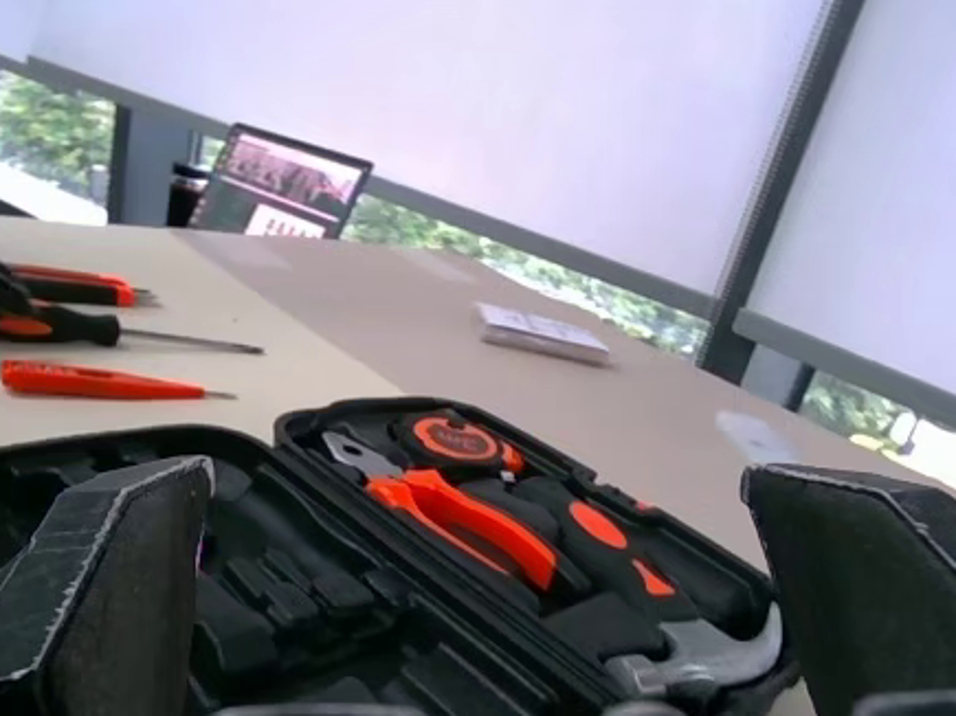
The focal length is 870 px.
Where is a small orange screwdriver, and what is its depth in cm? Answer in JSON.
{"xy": [25, 376], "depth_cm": 43.4}
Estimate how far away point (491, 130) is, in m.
1.146
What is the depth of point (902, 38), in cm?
82.6
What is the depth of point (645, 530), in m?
0.412
